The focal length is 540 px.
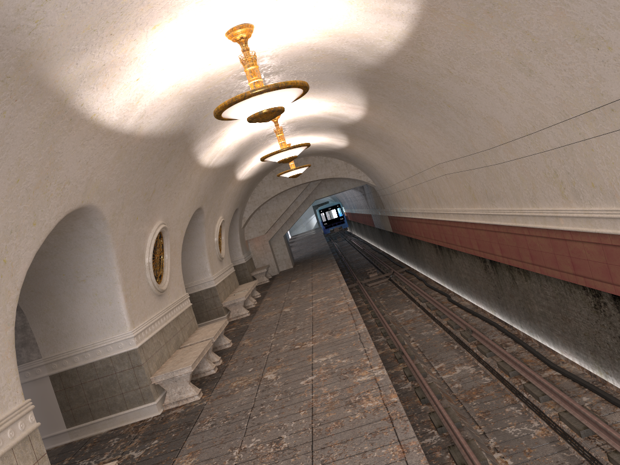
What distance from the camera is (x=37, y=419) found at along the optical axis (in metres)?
7.44

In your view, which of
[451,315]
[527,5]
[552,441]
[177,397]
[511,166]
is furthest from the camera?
[451,315]

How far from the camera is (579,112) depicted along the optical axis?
4.78m

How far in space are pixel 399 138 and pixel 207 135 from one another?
4.09 metres

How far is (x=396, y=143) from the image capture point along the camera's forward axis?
1148 centimetres

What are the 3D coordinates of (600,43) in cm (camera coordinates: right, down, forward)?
(209, -136, 387)

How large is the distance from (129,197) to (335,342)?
12.2 ft

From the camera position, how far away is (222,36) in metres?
5.40

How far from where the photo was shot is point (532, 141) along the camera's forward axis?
5.98 m

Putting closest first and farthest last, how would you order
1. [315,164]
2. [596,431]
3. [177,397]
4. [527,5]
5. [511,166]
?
1. [527,5]
2. [596,431]
3. [511,166]
4. [177,397]
5. [315,164]

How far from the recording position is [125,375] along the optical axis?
7.41 metres

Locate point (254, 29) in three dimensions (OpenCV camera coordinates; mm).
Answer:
(-568, -2084, 5510)

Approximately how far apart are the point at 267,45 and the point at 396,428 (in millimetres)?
4292

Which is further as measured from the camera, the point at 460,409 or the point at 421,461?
the point at 460,409

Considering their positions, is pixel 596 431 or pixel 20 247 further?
pixel 596 431

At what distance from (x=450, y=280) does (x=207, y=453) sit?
9.45 m

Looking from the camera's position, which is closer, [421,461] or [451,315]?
[421,461]

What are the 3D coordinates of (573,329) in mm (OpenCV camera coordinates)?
(3475, 1276, 7092)

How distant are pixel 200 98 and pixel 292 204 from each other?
14581 mm

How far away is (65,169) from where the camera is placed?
16.7 ft

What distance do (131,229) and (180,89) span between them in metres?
2.34

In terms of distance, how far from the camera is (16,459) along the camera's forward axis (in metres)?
4.31

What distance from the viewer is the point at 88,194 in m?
5.84
